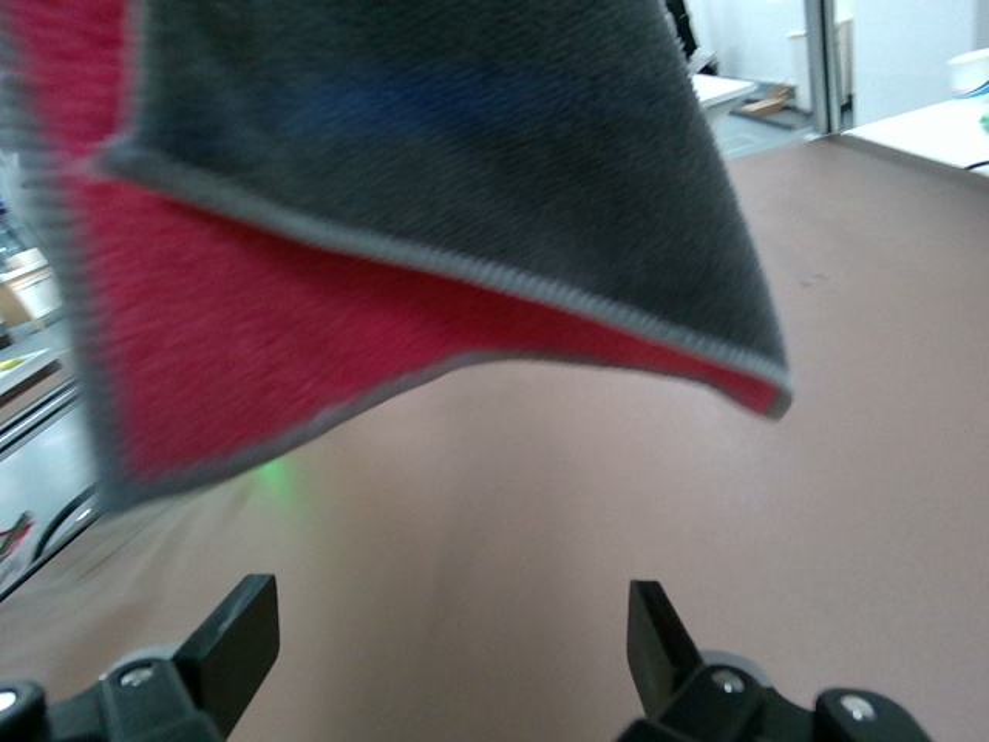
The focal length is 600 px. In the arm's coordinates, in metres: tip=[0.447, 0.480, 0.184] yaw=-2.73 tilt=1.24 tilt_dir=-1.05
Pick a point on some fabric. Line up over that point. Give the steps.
Fabric: at (311, 207)
Where the gripper would land: below the image
Error right in the image ≈ -0.002 m
Error up in the image ≈ 0.029 m
Image right, in the arm's axes = (cos(yaw), sin(yaw)) = (cos(-2.73), sin(-2.73)) = (-0.916, -0.400)
Image up, in the arm's axes = (-sin(yaw), cos(yaw)) = (0.400, -0.916)
Move = error right × image right + error up × image up = -0.002 × (-0.916, -0.400) + 0.029 × (0.400, -0.916) = (0.013, -0.026) m
Target = tip + move = (0.447, 0.480) + (0.013, -0.026) = (0.460, 0.454) m
Distance to move = √(0.013² + (-0.026)²) = 0.029 m
Already lined up (within 0.02 m)? 0.029 ≥ 0.02, so no
